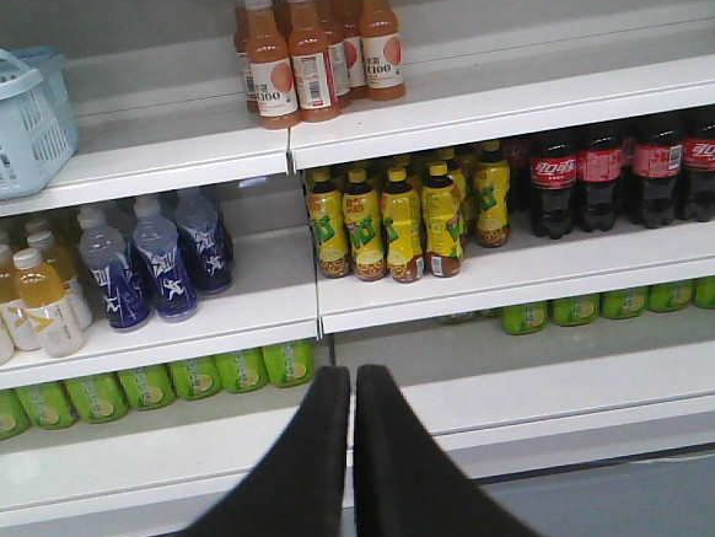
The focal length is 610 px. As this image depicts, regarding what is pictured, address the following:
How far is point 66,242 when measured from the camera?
1070 mm

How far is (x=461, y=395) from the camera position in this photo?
46.42 inches

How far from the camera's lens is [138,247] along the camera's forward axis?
1013 mm

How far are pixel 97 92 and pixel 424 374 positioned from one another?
839 millimetres

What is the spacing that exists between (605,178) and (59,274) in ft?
3.114

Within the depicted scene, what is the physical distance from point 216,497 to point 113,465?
20.3cm

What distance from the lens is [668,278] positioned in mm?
1041

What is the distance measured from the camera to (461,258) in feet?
3.522

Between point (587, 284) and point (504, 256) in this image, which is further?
point (504, 256)

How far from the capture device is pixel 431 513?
7.0 centimetres

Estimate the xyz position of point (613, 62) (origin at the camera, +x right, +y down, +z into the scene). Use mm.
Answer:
(439, -355, 1048)

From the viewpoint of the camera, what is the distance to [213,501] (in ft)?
3.768

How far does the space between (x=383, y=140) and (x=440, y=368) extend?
0.555 metres

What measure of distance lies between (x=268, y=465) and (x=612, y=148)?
1110mm

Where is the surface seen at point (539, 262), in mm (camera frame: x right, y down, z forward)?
(322, -11, 1082)

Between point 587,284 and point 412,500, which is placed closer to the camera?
point 412,500

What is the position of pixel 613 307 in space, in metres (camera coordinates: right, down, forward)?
(0.538, 0.083, 1.294)

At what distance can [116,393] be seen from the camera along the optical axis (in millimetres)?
1226

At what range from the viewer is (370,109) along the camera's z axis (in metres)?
1.000

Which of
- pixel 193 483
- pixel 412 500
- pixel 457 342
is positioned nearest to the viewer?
pixel 412 500

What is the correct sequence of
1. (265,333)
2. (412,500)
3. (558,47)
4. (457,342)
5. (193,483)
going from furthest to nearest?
(457,342) > (558,47) > (193,483) > (265,333) > (412,500)

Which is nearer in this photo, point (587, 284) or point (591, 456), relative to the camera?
point (587, 284)

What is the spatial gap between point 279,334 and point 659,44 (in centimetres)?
85.4
